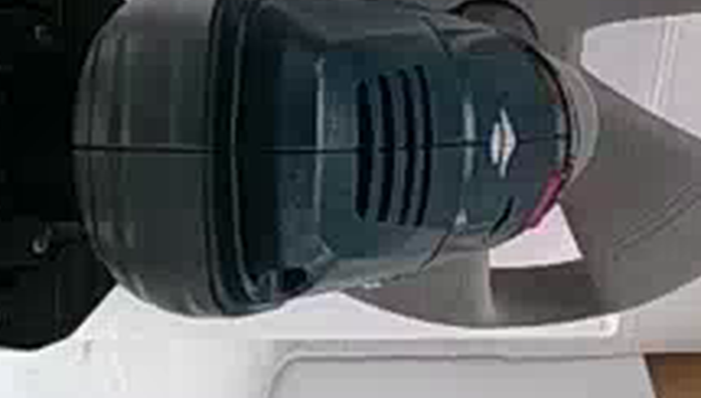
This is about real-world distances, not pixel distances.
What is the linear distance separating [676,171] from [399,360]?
3.536 ft

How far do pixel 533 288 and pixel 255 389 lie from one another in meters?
0.906

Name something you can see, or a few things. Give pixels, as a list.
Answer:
- drill [304,148]

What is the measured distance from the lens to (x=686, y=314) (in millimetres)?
1210

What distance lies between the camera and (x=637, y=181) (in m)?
0.283

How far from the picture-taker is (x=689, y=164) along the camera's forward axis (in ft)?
0.893

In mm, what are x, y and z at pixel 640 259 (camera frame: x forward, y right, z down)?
(300, 128, 27)

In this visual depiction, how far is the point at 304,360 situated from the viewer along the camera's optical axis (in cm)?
132.8

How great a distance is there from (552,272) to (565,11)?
14.5cm

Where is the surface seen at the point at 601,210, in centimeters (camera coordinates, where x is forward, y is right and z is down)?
(29.6, 10.9, 0.5)

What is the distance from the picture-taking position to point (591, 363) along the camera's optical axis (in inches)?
49.75

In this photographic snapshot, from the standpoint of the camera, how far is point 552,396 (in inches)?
48.17

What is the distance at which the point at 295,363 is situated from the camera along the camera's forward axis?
132.6 centimetres

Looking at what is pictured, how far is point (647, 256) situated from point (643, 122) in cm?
6.2

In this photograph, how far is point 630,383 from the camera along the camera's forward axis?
1227 mm
